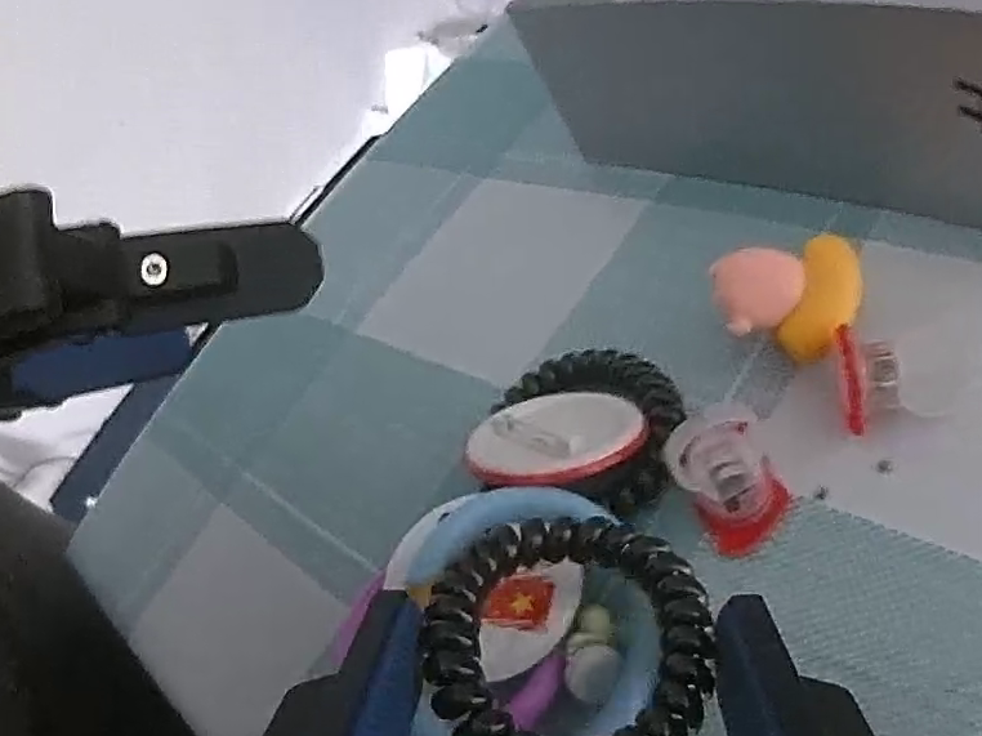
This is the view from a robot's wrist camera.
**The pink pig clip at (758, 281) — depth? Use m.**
Roughly 0.167 metres from the viewpoint.

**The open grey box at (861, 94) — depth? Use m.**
Roughly 0.166 metres from the viewpoint.

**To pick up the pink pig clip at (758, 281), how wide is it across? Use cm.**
The pink pig clip at (758, 281): about 3.1 centimetres.

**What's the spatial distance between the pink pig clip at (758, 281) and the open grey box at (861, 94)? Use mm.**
53 millimetres or so.

